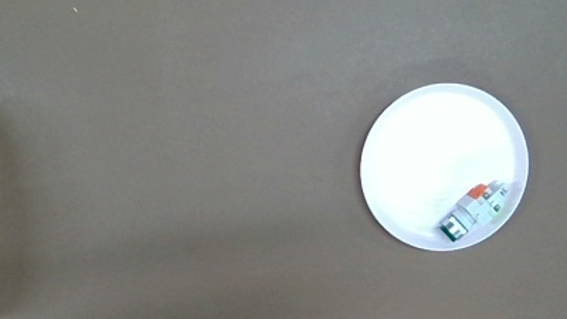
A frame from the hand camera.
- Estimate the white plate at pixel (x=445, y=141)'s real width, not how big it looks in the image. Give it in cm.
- 18.4 cm
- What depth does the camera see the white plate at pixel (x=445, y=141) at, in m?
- 0.609 m
